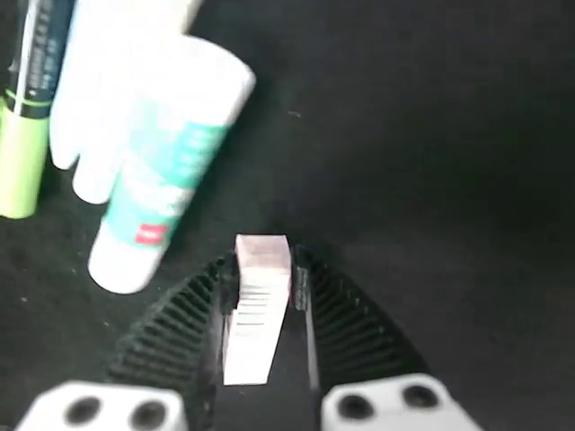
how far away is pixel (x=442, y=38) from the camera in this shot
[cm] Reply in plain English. Pixel (x=442, y=38) has a depth from the camera of 9.9 cm.
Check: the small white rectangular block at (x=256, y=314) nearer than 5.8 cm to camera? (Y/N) N
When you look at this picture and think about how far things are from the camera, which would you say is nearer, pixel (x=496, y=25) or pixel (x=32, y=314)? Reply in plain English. When pixel (x=496, y=25) and pixel (x=32, y=314) are compared by distance to the camera, the closer is pixel (x=496, y=25).
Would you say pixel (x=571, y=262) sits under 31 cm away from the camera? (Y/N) Y
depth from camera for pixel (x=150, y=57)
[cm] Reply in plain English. The camera sees pixel (x=150, y=57) at a depth of 10.4 cm.
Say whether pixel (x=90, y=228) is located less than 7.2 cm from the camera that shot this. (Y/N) N
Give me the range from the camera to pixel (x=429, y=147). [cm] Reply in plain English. Relative to the camera, pixel (x=429, y=147) sits at a depth of 11.6 cm.
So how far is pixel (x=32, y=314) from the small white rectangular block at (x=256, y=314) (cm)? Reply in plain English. Straight-line distance, pixel (x=32, y=314) to the small white rectangular block at (x=256, y=314): 11.3 cm.
